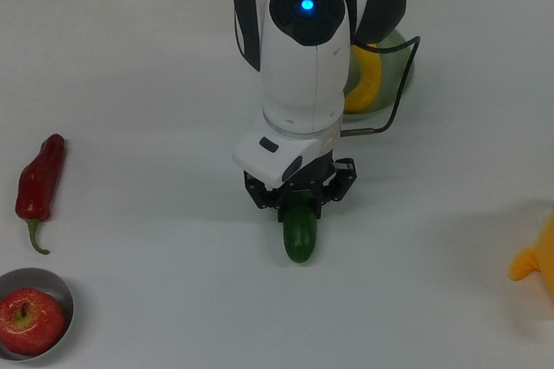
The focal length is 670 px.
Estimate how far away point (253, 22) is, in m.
0.657
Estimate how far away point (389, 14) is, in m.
0.685
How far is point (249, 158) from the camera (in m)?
0.702
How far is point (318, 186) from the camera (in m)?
0.818
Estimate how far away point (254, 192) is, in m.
0.829
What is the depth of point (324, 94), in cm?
64.1
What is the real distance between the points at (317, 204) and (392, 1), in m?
0.287
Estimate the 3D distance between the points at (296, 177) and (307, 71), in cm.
17.8
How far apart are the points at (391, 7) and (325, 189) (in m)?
0.261
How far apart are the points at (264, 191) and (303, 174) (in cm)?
11.2
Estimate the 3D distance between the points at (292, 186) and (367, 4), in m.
0.232
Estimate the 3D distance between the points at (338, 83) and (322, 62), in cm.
4.0
